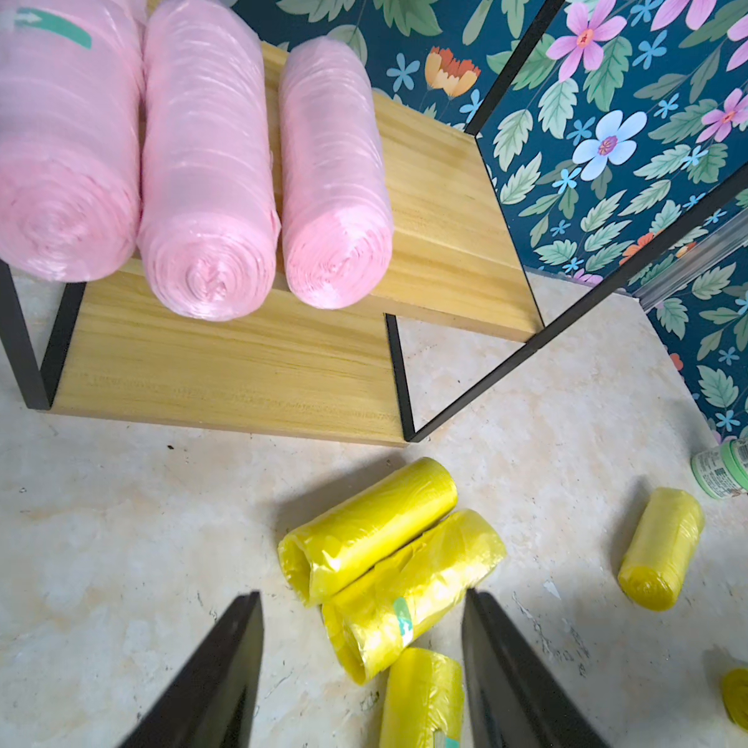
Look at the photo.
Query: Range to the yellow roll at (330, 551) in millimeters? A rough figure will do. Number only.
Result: 273
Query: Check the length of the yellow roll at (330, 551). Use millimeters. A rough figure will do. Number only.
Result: 145
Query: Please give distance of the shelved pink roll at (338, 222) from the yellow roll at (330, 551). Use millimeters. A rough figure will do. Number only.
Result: 199
